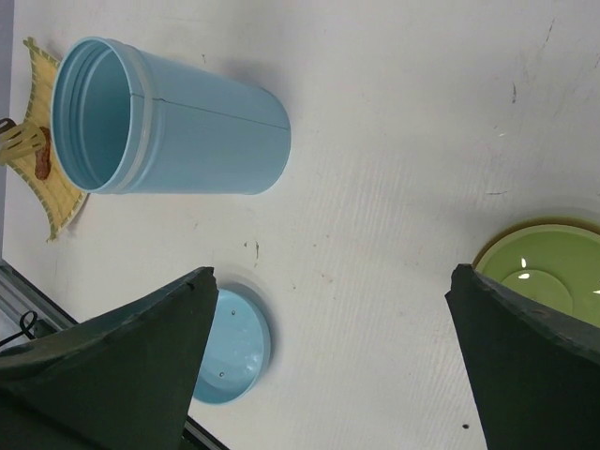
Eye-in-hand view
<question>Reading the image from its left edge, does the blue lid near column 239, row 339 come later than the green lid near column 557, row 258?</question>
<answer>no</answer>
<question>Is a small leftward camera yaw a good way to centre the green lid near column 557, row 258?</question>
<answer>no</answer>
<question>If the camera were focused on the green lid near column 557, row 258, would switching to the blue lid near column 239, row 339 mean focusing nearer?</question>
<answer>no</answer>
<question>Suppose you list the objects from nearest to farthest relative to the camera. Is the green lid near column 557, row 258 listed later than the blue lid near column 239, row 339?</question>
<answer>no</answer>
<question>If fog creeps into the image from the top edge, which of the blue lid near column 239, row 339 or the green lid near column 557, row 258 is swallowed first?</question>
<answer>the green lid</answer>
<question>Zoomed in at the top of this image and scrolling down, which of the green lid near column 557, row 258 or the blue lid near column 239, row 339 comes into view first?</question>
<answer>the green lid</answer>
